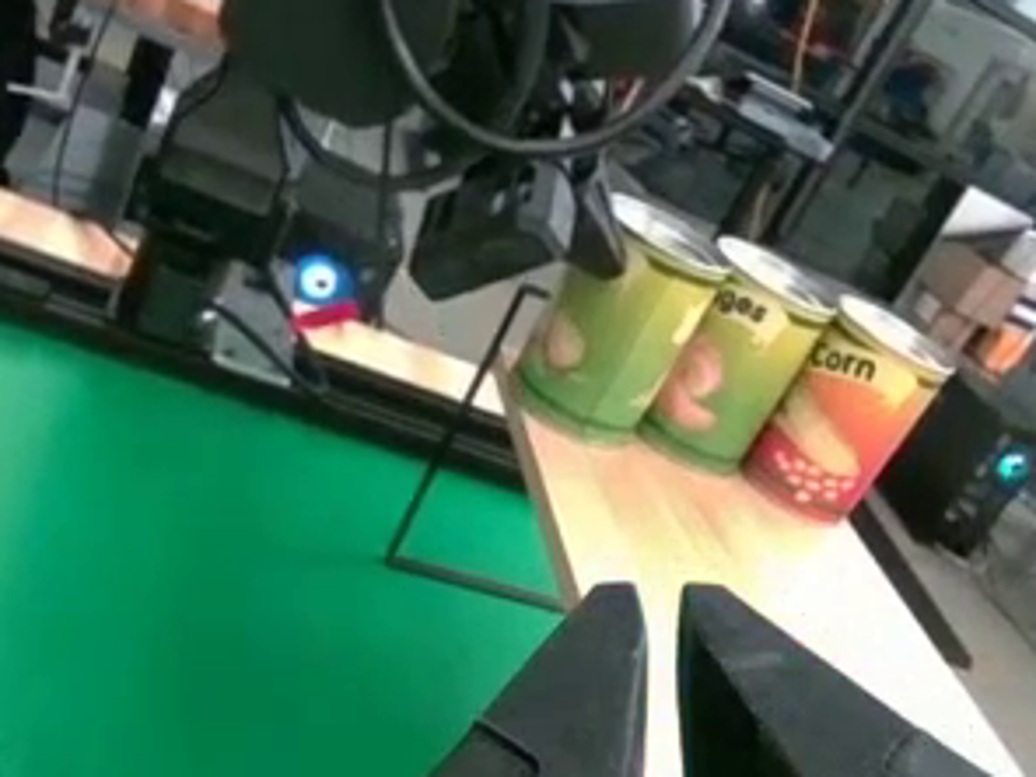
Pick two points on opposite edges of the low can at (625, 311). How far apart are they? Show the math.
Physical span ≈ 11.2 cm
Edge pixels: (560, 426), (678, 219)
Apparent span = √((678 - 560)² + (426 - 219)²) = 238 px
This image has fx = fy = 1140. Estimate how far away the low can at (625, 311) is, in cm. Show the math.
Distance = focal length · physical span / apparent span = 1140 · 11.2 / 238 = 53.6 cm
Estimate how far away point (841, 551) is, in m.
0.57
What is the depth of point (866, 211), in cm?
528.9
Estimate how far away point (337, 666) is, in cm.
54.9
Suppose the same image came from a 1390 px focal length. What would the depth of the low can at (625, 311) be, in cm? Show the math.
Distance = focal length · physical span / apparent span = 1390 · 11.2 / 238 = 65.4 cm
